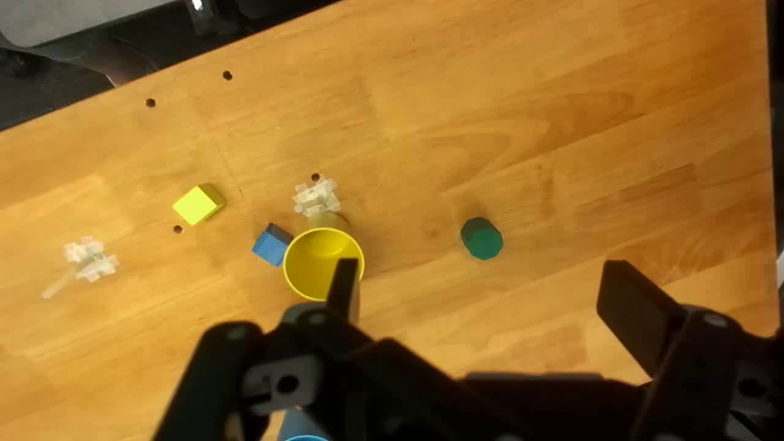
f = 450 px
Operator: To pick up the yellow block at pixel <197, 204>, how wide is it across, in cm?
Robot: 4 cm
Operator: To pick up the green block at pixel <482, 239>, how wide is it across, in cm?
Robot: 4 cm
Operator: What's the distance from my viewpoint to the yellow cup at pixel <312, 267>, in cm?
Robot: 49 cm
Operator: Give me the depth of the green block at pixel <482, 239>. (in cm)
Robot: 49 cm
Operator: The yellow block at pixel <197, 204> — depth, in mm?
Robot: 454 mm
